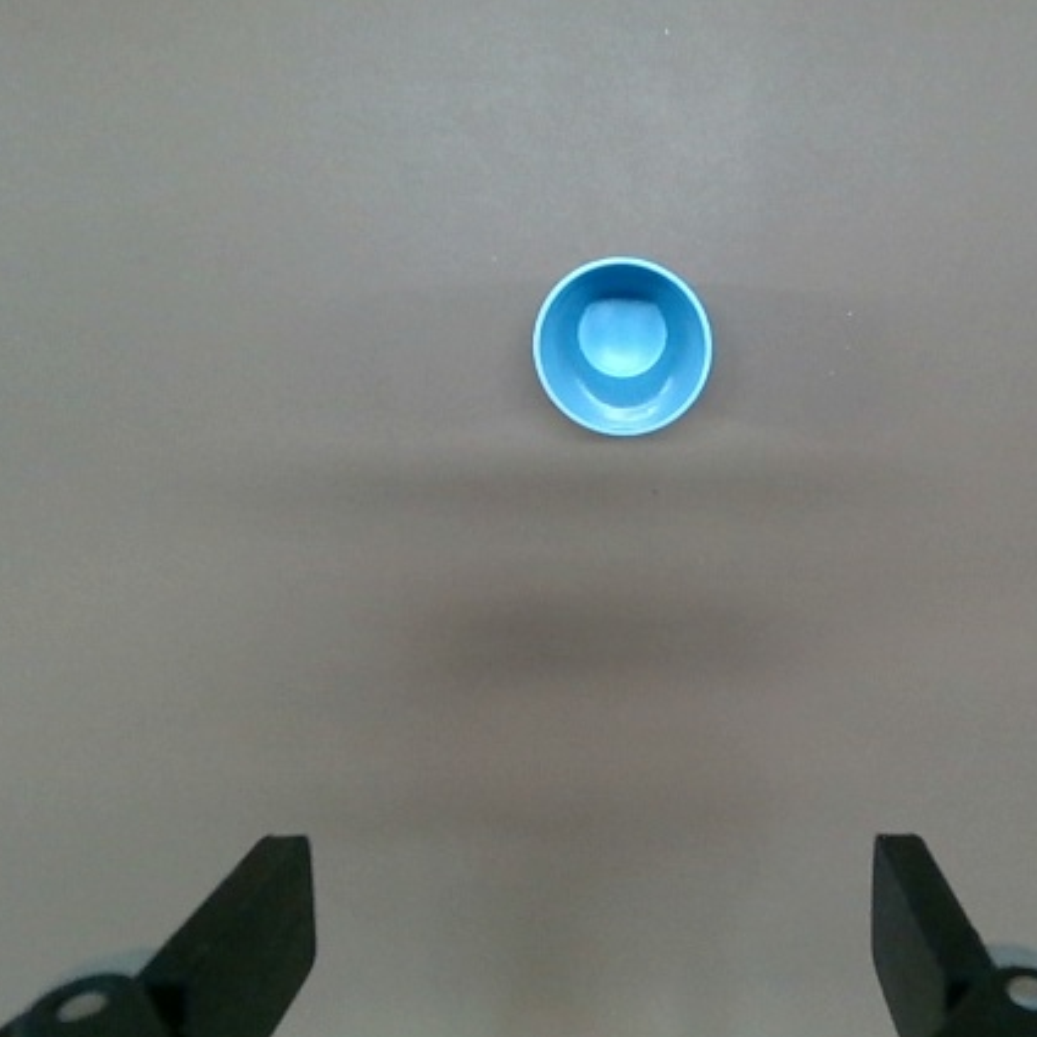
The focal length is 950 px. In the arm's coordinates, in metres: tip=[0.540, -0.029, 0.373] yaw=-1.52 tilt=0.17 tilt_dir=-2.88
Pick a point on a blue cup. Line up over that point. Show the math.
Blue cup: pixel (624, 338)
Going straight down, the gripper lands at: (610, 435)
Offset right in the picture ≈ 0.010 m
Offset up in the picture ≈ 0.055 m
Picture right, in the arm's axes = (cos(yaw), sin(yaw)) = (cos(-1.52), sin(-1.52)) = (0.051, -0.999)
Picture up, in the arm's axes = (-sin(yaw), cos(yaw)) = (0.999, 0.051)
Move = offset right * picture right + offset up * picture up = 0.010 * (0.051, -0.999) + 0.055 * (0.999, 0.051) = (0.055, -0.007) m
Goal = tip + move = (0.540, -0.029) + (0.055, -0.007) = (0.595, -0.036) m
Distance to move = sqrt(0.055^2 + (-0.007)^2) = 0.055 m
Lined up before the move (within 0.02 m)? 0.055 >= 0.02, so no
